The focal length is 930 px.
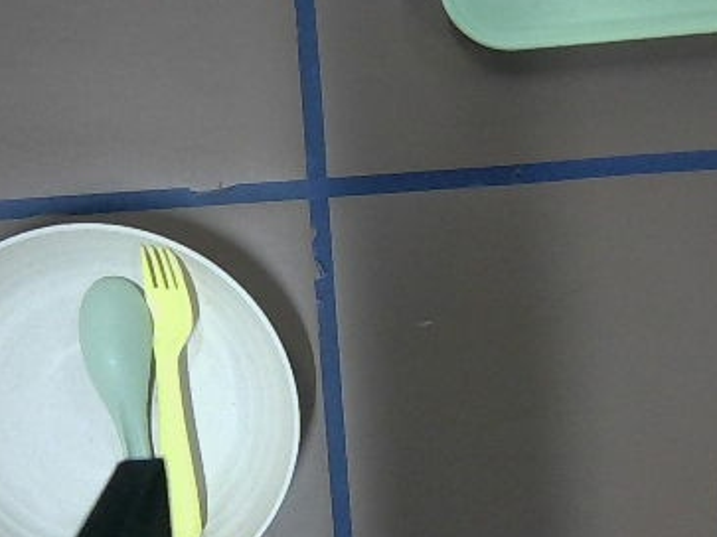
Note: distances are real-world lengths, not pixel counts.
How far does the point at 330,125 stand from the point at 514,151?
0.301ft

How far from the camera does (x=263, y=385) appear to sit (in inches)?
18.70

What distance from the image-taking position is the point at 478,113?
452mm

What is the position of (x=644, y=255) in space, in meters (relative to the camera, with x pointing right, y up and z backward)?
(0.146, 0.007, -0.467)

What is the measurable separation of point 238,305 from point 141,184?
7.7 centimetres

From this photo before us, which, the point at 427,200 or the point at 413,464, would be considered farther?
the point at 413,464

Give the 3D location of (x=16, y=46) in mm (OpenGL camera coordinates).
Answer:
(-163, 106, -444)

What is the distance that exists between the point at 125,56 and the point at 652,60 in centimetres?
25.6

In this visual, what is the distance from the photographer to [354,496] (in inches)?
19.48

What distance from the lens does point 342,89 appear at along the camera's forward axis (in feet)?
1.475

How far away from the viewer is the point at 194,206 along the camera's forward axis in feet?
1.521

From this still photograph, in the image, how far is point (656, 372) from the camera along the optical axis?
480mm

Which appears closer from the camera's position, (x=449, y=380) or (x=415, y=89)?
(x=415, y=89)

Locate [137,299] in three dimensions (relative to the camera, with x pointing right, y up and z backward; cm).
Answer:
(-11.0, -1.5, -46.5)

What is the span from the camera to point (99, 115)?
17.82 inches

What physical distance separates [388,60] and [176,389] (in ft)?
0.635

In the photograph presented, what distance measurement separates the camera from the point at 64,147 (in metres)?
0.456

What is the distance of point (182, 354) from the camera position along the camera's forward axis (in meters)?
0.467

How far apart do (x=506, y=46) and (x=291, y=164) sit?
4.67 inches

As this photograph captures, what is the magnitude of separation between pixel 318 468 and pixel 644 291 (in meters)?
0.194
